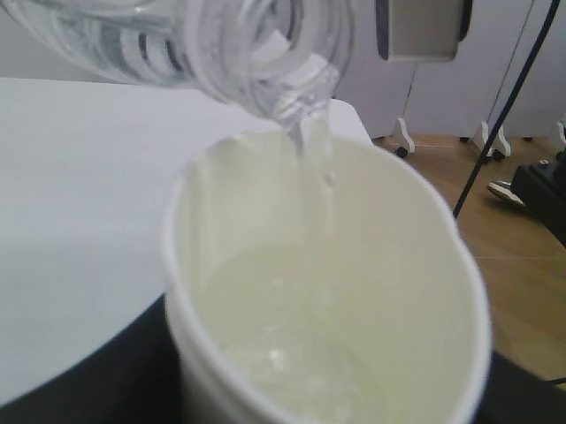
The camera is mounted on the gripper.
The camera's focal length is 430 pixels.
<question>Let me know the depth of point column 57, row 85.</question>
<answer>509 millimeters</answer>
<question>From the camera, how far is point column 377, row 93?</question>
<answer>2073 millimeters</answer>
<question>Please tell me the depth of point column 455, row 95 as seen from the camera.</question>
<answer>2166 millimeters</answer>
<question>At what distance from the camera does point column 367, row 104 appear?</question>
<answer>2104 millimeters</answer>
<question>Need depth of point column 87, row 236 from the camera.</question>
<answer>296 millimeters</answer>
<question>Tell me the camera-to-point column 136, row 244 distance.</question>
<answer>294 millimeters</answer>
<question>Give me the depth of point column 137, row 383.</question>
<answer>72 millimeters</answer>
